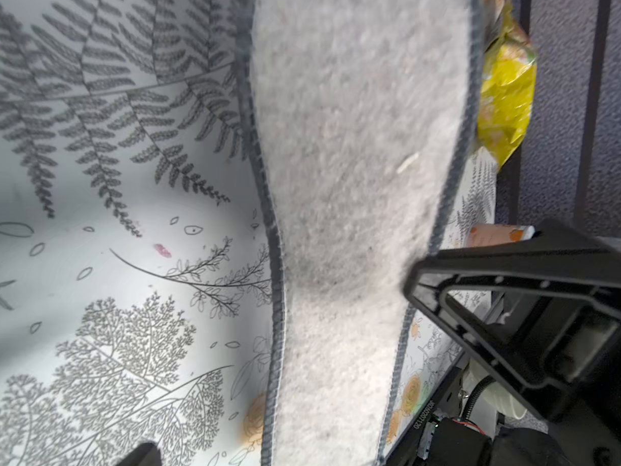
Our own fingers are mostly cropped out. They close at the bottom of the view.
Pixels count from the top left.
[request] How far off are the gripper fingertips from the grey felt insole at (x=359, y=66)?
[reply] 103 mm.
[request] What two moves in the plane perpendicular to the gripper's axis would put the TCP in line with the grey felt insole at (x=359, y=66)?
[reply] Right by 11 mm, up by 91 mm.
